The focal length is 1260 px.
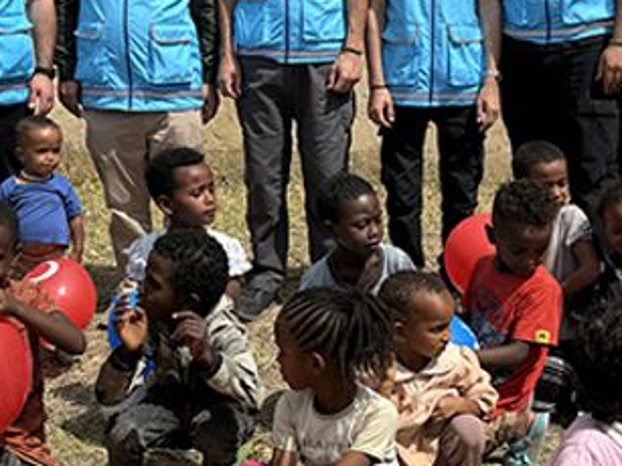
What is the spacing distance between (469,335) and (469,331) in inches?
2.3

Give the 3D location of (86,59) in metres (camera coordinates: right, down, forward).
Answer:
(-1.01, -0.78, 5.63)

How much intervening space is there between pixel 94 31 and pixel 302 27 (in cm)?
93

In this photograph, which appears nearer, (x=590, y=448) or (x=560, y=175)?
(x=590, y=448)

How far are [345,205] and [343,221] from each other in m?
0.06

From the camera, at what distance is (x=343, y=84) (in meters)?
5.66

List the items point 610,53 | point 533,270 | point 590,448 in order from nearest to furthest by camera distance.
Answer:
1. point 590,448
2. point 533,270
3. point 610,53

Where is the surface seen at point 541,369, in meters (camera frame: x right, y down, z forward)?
(0.80, 0.47, 4.38)

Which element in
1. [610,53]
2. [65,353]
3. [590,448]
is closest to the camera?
[590,448]

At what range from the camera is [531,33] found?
548cm

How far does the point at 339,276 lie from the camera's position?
4.41 m

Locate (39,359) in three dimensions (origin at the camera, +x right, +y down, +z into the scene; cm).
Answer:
(-79, 37, 365)

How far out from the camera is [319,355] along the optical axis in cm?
314

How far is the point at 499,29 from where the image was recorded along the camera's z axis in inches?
220

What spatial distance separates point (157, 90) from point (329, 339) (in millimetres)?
2720

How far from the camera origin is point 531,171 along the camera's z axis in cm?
478

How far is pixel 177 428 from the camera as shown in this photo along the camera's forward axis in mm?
3909

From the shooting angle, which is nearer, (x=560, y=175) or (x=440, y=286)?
(x=440, y=286)

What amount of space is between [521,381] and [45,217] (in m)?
2.16

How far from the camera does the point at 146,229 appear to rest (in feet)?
19.7

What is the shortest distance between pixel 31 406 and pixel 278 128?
245cm

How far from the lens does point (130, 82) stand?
5577 millimetres

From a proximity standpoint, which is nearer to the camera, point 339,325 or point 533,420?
point 339,325
